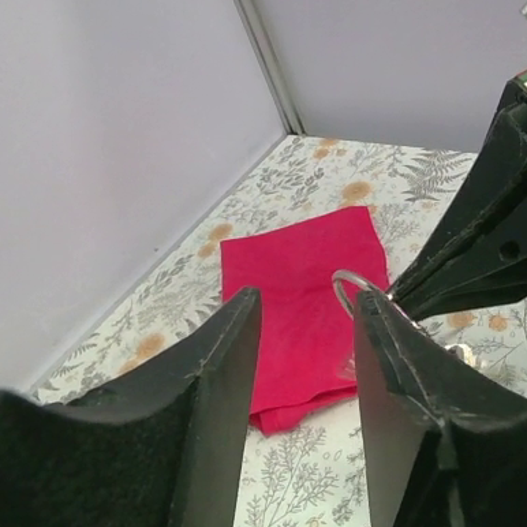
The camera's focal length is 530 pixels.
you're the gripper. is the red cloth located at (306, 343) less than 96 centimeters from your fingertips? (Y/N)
Y
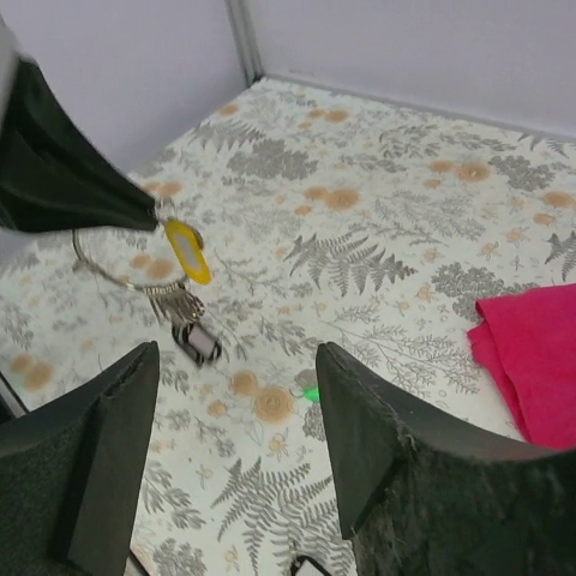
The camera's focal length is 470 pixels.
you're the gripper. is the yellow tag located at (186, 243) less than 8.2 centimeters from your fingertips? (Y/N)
N
